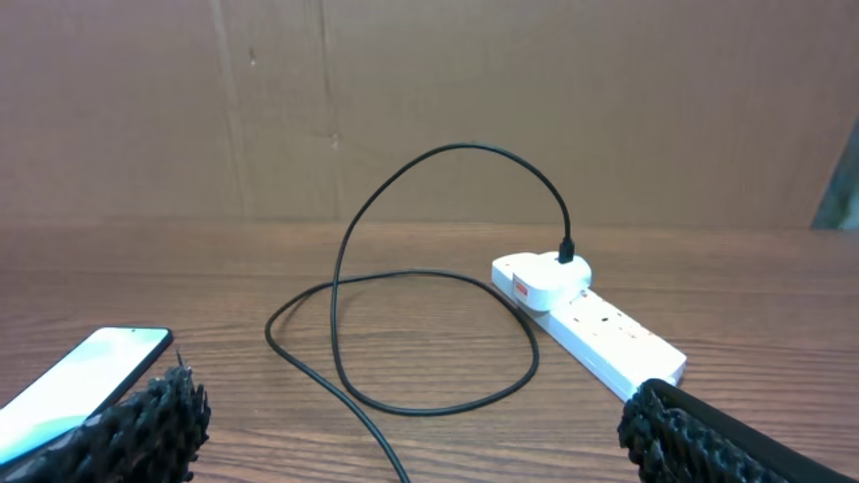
### distance gripper fingertips→the phone seen at [94, 374]? No need to be exact.
15 inches.

